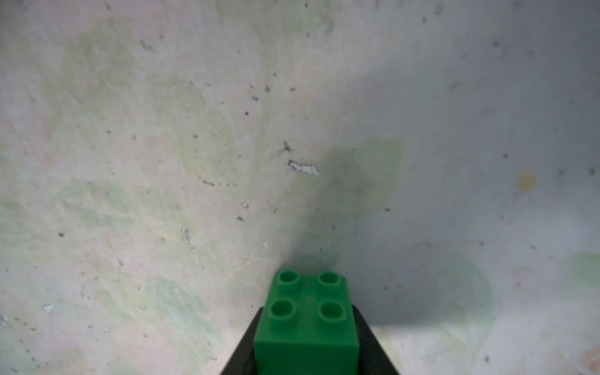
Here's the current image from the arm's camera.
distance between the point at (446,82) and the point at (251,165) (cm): 7.3
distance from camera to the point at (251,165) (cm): 8.2
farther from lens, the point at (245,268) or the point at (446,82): point at (245,268)
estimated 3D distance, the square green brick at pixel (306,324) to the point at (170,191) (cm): 7.2
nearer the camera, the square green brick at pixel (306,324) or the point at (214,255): square green brick at pixel (306,324)
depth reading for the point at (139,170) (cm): 8.6
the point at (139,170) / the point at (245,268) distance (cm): 5.8
